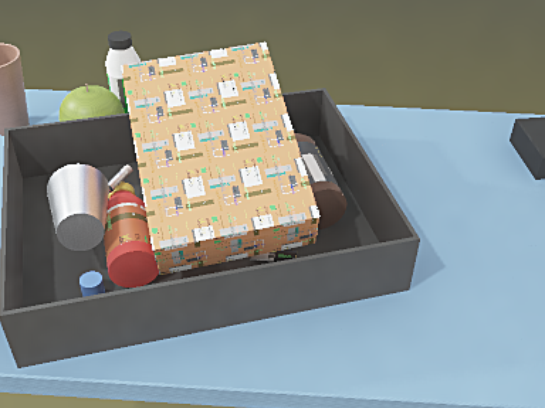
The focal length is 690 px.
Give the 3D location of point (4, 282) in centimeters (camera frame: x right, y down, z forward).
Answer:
(-24.5, 7.2, 63.2)

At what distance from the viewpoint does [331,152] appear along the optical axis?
905mm

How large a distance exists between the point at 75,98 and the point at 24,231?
7.45 inches

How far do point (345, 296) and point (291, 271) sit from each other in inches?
3.15

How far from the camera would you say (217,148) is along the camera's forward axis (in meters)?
0.70

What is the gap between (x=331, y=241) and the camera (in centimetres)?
78.3

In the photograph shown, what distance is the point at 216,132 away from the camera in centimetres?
70.9

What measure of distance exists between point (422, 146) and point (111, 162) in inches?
16.28

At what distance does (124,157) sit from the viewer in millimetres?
884

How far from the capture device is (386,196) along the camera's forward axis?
0.74 metres

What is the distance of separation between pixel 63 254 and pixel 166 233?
0.18 metres

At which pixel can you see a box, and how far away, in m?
(217, 157), 0.693 m

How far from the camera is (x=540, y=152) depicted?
86.5 centimetres

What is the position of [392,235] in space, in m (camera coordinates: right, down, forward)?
(0.130, 0.034, 0.741)

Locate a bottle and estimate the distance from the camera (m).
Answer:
(128,240), 0.704 m

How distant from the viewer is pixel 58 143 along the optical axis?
0.85m
